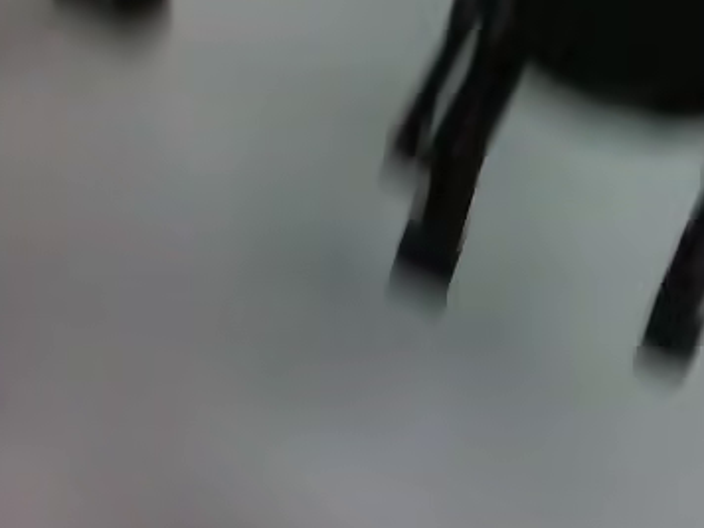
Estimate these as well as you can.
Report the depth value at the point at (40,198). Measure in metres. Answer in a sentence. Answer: Looking through the camera, the point at (40,198) is about 0.370 metres away.
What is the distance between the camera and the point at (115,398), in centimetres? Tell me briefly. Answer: The depth of the point at (115,398) is 33.0 centimetres.
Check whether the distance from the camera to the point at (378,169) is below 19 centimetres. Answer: no
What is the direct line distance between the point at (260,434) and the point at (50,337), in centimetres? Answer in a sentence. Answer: The actual distance between the point at (260,434) and the point at (50,337) is close to 6.4 centimetres.
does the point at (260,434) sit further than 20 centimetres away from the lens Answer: yes
